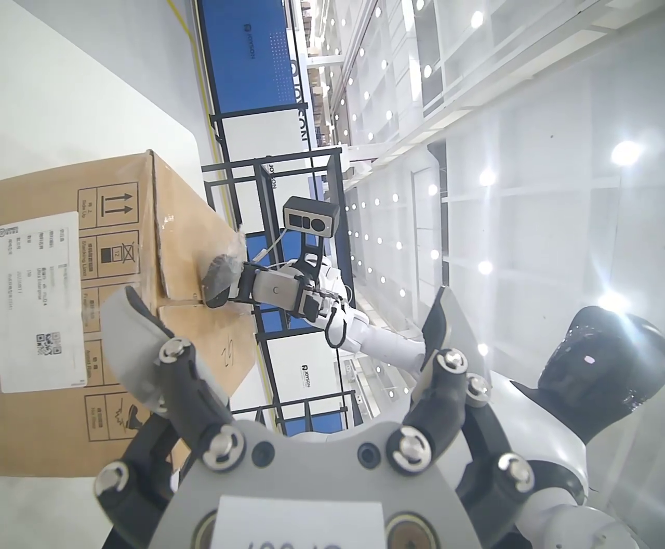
**Between the spot at pixel (230, 266) and the spot at pixel (263, 93), which is nearer the lens?**
The spot at pixel (230, 266)

**Pick the farther one: the spot at pixel (228, 86) or the spot at pixel (163, 52).**
The spot at pixel (228, 86)

**Which of the two, the spot at pixel (271, 229) or the spot at pixel (266, 122), is further from the camera?**
The spot at pixel (266, 122)

**So how far is the spot at pixel (228, 86) from the spot at pixel (263, 93) (meters)? No need to be exact.**
0.4 m

**In this photo, does the spot at pixel (508, 465) lie less than 0.028 m from the point the shot was taken from?**
No

**how far the spot at pixel (271, 229) from the spot at pixel (266, 122)
I need it in meters. No need to be exact.**
2.4 m

